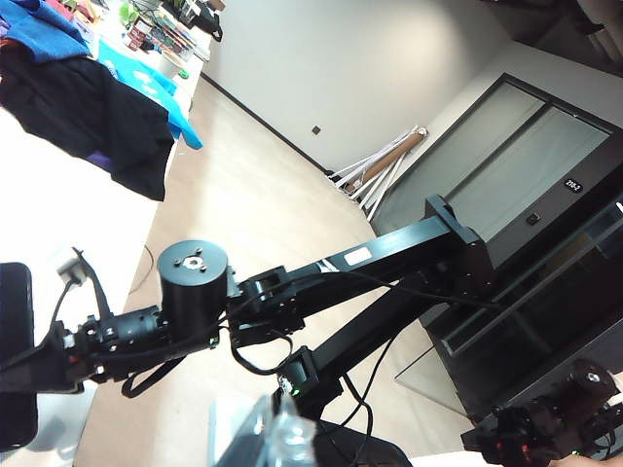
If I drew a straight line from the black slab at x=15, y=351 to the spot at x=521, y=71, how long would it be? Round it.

5.0 m

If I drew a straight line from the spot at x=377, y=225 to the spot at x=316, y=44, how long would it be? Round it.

2.0 m

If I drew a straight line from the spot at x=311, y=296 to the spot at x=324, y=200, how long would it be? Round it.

4.2 m

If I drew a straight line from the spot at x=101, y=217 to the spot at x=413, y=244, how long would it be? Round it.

0.5 m

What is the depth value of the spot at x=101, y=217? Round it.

0.7 m

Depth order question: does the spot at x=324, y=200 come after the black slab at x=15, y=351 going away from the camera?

yes

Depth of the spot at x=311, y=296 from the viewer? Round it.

0.5 m

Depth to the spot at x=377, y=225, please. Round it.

5.0 m

